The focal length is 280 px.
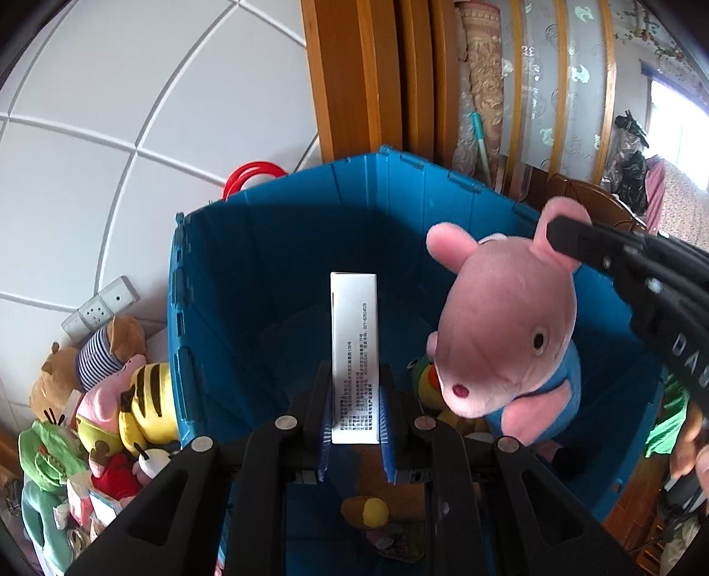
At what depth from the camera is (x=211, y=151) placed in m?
0.523

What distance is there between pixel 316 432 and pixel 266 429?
0.052ft

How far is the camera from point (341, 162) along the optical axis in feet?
1.553

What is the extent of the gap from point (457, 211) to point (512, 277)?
0.298 metres

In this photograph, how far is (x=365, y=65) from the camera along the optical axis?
0.508m

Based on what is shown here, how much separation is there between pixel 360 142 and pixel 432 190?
0.340m

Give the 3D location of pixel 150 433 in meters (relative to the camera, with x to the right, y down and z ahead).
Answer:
(-0.343, 0.239, 0.318)

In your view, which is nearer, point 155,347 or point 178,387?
point 178,387

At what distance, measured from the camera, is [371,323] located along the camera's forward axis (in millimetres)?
109

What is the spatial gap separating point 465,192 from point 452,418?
0.315 meters

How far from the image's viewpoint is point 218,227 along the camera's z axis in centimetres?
42.0

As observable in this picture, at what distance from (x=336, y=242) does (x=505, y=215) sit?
1.118 ft

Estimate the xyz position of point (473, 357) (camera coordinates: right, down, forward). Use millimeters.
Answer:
(56, 32, 117)

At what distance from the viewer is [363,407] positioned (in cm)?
10.2

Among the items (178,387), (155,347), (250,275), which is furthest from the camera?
(155,347)

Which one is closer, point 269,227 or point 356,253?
point 269,227

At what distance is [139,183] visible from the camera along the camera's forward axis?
44.2 cm

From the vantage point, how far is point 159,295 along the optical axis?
59.2 cm

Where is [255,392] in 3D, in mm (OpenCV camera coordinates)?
(-112, 117, 281)

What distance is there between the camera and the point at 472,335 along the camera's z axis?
0.389ft

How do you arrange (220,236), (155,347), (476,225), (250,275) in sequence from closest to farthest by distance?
(476,225), (220,236), (250,275), (155,347)

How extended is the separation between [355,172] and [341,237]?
13.7 cm

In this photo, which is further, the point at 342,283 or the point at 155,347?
the point at 155,347
